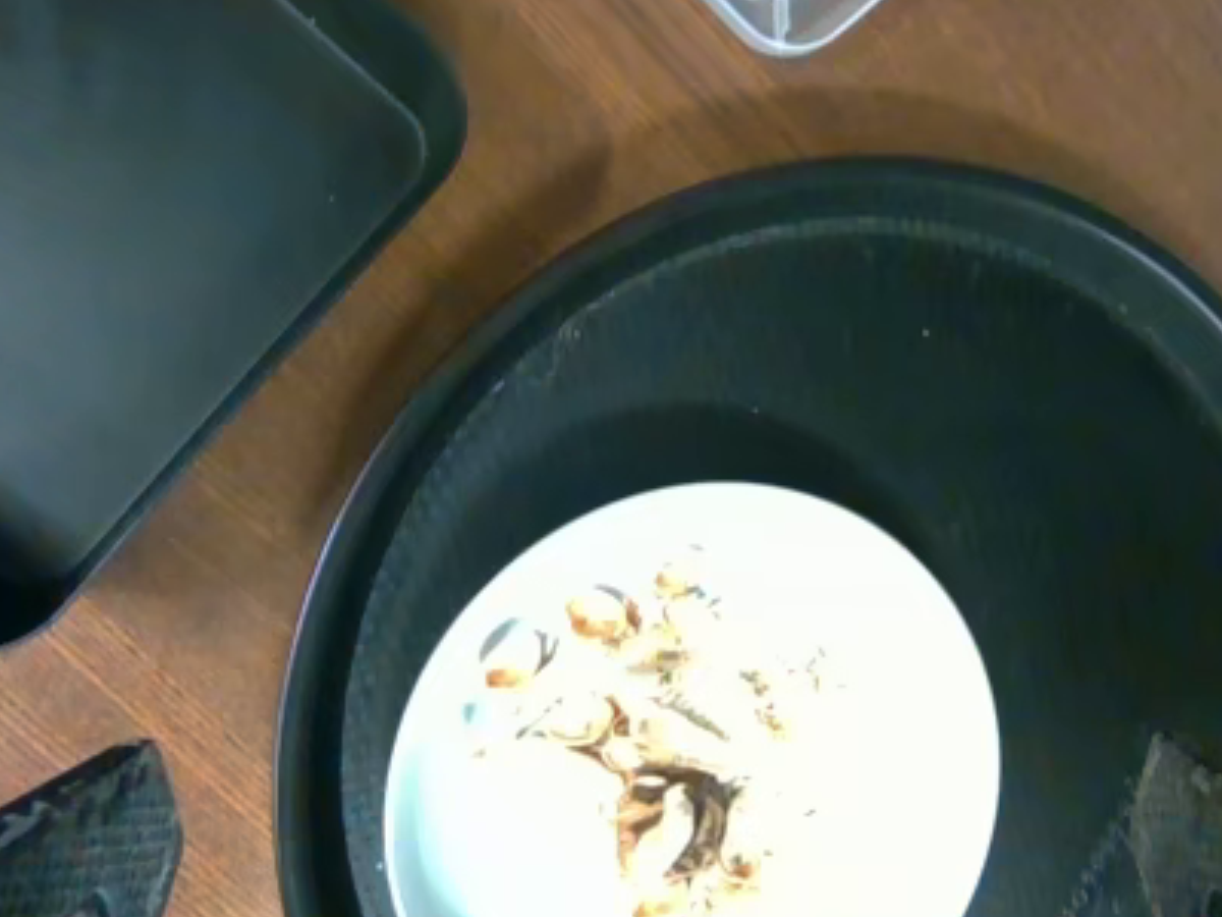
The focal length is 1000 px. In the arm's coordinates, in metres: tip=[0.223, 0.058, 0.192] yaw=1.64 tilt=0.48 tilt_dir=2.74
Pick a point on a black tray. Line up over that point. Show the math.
Black tray: at (74, 126)
Where the gripper would land: (501, 533)
Offset right in the image ~ -0.113 m
Offset up in the image ~ 0.111 m
Image right, in the arm's axes = (cos(yaw), sin(yaw)) = (cos(1.64), sin(1.64)) = (-0.069, 0.998)
Image up, in the arm's axes = (-sin(yaw), cos(yaw)) = (-0.998, -0.069)
Move = offset right * image right + offset up * image up = -0.113 * (-0.069, 0.998) + 0.111 * (-0.998, -0.069) = (-0.103, -0.120) m
Goal = tip + move = (0.223, 0.058) + (-0.103, -0.120) = (0.120, -0.062) m
Distance to move = sqrt((-0.103)**2 + (-0.120)**2) = 0.158 m
Lined up to begin with (within 0.02 m)? 0.158 >= 0.02, so no
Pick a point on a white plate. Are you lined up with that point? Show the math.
White plate: at (496, 863)
Where the gripper would land: (501, 533)
Offset right in the image ~ -0.002 m
Offset up in the image ~ -0.098 m
Image right, in the arm's axes = (cos(yaw), sin(yaw)) = (cos(1.64), sin(1.64)) = (-0.069, 0.998)
Image up, in the arm's axes = (-sin(yaw), cos(yaw)) = (-0.998, -0.069)
Move = offset right * image right + offset up * image up = -0.002 * (-0.069, 0.998) + (-0.098) * (-0.998, -0.069) = (0.098, 0.005) m
Goal = tip + move = (0.223, 0.058) + (0.098, 0.005) = (0.321, 0.063) m
Distance to move = sqrt(0.098**2 + 0.005**2) = 0.098 m
Lined up (within 0.02 m)? 0.098 >= 0.02, so no
